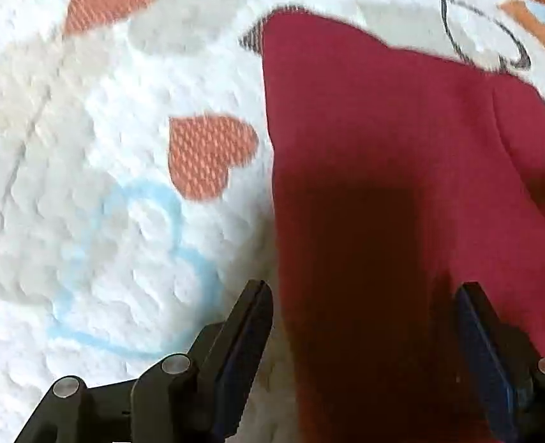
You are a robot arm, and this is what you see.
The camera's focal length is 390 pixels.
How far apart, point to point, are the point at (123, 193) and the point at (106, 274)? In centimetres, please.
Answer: 5 cm
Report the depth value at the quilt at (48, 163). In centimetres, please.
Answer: 21 cm
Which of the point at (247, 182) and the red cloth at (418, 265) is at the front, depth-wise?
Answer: the red cloth at (418, 265)
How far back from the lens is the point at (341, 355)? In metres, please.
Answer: 0.13 m
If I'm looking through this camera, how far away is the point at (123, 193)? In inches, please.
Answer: 8 in
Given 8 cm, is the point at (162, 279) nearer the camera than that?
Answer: no
